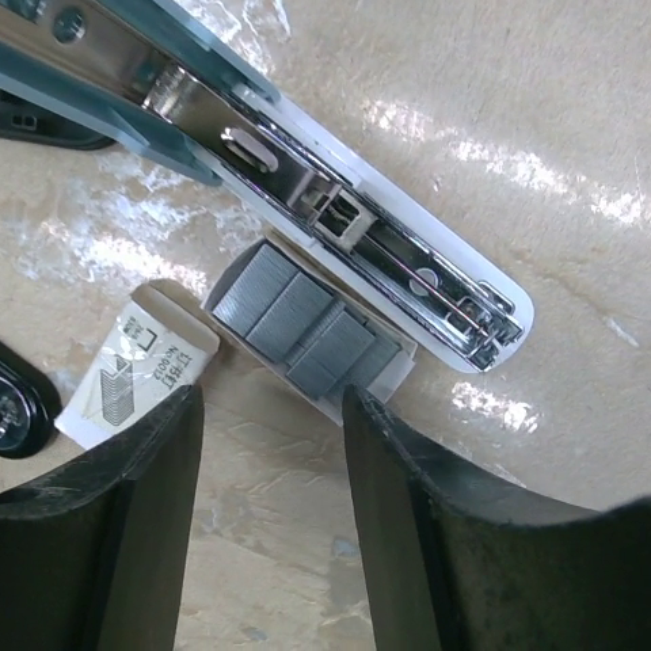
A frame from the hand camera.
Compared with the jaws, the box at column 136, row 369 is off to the left.
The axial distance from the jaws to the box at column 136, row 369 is 1.5 cm.
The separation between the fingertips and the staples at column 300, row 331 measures 2.2 cm.
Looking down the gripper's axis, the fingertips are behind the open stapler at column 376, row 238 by 2.6 cm.
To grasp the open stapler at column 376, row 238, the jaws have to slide right.
